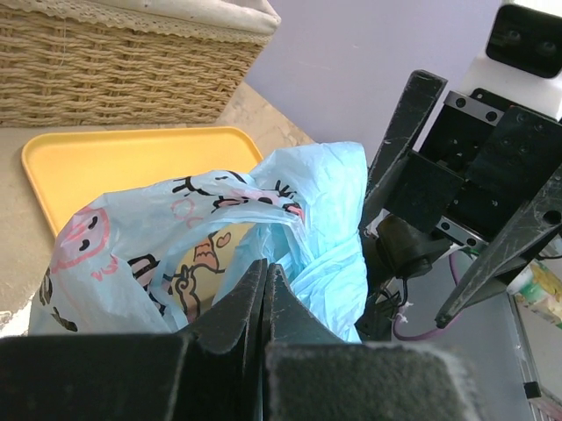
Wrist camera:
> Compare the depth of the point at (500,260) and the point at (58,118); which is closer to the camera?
the point at (500,260)
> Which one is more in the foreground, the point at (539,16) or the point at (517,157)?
the point at (539,16)
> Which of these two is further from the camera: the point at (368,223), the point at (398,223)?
the point at (398,223)
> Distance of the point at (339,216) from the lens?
around 166 millimetres
